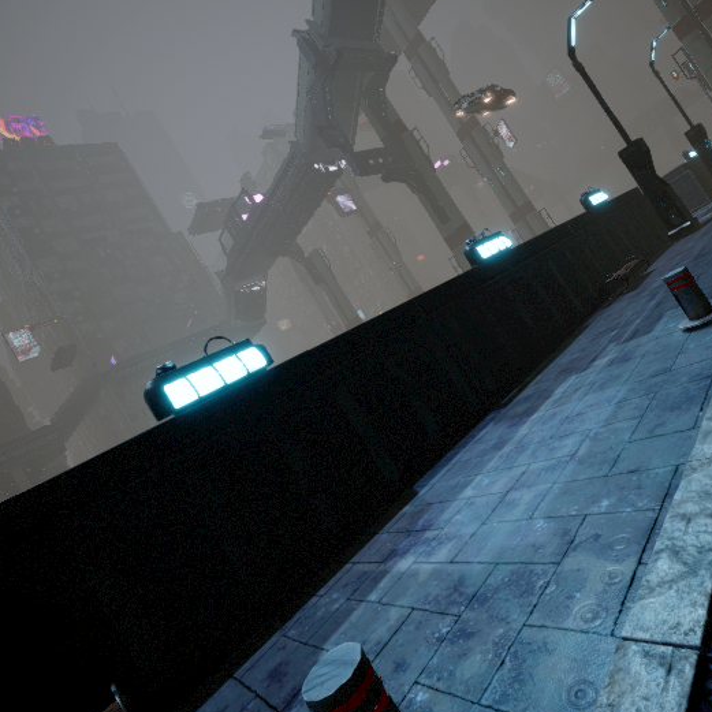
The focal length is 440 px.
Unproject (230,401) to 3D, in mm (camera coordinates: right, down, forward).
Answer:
(-1280, 460, 4481)

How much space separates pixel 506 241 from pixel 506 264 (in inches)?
21.3

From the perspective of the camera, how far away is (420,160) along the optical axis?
31742mm

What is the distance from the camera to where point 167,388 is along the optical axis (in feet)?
13.8

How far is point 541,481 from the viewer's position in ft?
10.7

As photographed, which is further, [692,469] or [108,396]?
[108,396]

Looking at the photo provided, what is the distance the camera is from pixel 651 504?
229cm

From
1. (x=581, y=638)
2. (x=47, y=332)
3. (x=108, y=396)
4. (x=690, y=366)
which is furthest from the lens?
(x=47, y=332)

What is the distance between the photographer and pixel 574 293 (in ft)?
29.0

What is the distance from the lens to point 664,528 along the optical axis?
6.68ft

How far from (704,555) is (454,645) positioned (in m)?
1.19

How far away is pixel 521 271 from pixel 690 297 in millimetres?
3766

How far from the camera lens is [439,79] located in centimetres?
3941

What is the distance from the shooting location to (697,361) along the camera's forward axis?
3678 mm

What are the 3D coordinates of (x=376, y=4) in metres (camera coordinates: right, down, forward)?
(1.35, -22.54, 28.22)

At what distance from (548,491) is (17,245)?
67336 millimetres

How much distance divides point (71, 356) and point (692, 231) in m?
51.5

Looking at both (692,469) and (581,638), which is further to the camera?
(692,469)

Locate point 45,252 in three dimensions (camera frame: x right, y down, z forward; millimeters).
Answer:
(-37091, -12447, 52923)

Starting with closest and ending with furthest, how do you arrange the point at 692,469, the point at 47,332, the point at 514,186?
1. the point at 692,469
2. the point at 514,186
3. the point at 47,332

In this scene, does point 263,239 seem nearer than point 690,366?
No

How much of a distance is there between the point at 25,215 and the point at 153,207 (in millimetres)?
15796

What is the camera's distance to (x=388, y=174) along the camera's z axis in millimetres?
30039
